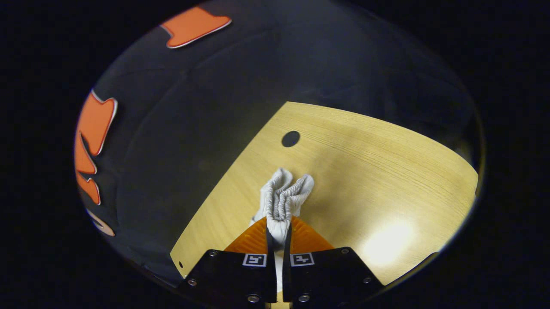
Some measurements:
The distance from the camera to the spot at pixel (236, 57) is twenty-nine centimetres.
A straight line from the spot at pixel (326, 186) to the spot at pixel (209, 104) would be thirty-eight centimetres long.
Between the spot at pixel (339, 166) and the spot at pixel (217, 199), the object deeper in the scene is the spot at pixel (217, 199).
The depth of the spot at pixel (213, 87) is thirty-one centimetres.
